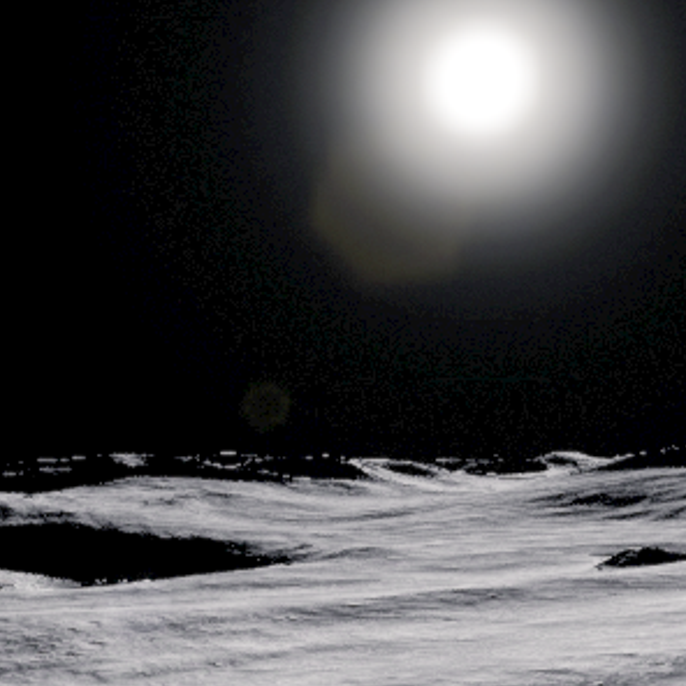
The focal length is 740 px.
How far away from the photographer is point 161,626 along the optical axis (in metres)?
47.1

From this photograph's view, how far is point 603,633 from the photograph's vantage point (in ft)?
109

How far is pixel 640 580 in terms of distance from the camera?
57849 mm

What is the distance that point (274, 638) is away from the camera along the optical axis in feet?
139

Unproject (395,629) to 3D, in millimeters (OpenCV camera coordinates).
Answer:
(3141, 17857, 43914)

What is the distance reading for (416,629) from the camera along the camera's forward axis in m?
43.4

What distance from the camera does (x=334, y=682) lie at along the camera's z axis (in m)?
26.3

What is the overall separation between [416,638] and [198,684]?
48.2ft

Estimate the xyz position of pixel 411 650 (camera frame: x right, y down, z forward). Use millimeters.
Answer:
(3237, 14949, 34259)

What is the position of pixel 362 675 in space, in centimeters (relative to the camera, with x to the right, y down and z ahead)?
(79, 1310, 2735)

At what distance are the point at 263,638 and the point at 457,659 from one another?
17111 mm

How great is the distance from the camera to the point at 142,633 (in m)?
44.7

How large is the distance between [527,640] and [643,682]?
12153 mm

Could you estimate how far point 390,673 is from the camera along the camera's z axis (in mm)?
27290

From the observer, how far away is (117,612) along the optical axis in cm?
5494
